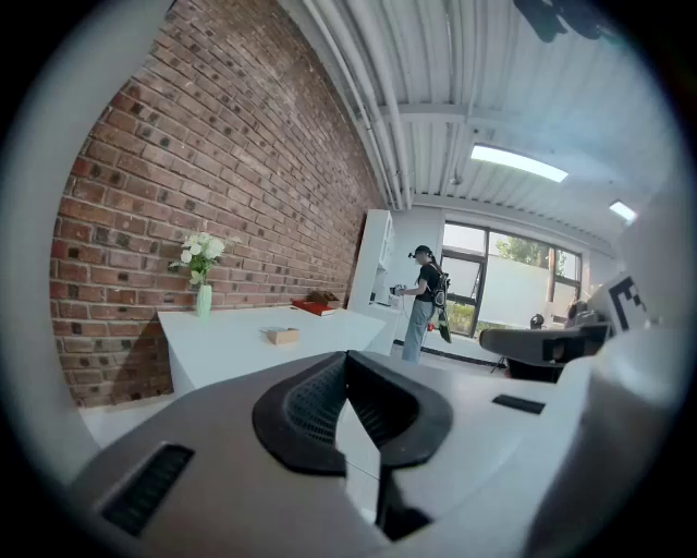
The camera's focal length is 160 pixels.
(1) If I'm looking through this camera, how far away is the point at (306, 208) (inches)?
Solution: 40.5 in.
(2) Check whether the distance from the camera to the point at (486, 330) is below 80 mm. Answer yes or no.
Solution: No.
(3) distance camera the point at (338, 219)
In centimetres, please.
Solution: 143.0 cm.
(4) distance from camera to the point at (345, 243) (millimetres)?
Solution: 1688 mm.
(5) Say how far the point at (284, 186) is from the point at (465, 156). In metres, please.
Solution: 2.270 m.
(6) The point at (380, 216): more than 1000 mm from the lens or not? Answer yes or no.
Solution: Yes.
